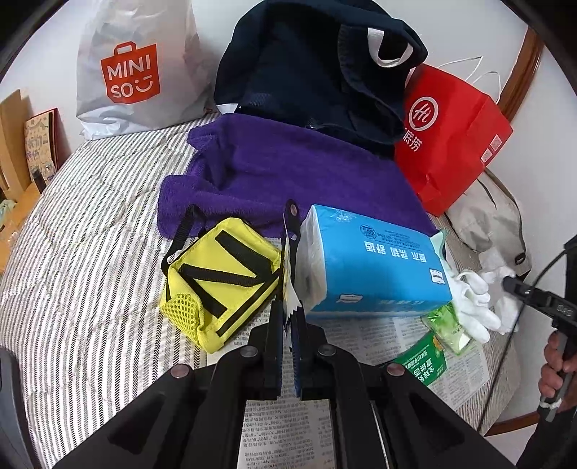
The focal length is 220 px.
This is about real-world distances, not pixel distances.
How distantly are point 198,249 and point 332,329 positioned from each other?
5.26 inches

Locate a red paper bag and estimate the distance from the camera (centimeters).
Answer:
(450,133), 26.1 centimeters

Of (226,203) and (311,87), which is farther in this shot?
(311,87)

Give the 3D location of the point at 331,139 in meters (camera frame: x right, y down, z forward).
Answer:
(0.080, -0.191, 0.339)

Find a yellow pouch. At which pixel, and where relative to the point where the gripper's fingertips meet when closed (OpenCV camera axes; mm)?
(220,281), offset (-50, -11, 35)

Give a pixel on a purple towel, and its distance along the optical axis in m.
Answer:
(288, 172), 0.291 m

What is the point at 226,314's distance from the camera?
5.97 inches

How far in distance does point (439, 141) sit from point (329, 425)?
1.431 feet

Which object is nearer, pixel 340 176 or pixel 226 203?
pixel 226 203

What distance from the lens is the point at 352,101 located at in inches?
13.51

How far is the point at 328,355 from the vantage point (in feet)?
0.240

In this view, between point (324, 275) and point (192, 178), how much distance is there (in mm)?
141

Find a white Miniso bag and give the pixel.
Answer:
[137,71]

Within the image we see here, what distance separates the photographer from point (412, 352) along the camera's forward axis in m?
0.182

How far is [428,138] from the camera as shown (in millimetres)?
309

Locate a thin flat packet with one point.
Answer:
(290, 292)

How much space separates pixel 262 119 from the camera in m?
0.305

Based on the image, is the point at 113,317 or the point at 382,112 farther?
the point at 382,112

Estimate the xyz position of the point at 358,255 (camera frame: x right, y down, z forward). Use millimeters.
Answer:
(56, 3, 163)

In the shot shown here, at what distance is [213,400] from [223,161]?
249mm

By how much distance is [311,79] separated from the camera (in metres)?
0.324

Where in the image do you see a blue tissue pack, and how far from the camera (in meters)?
(371,262), 0.163 meters

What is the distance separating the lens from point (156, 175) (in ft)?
0.752
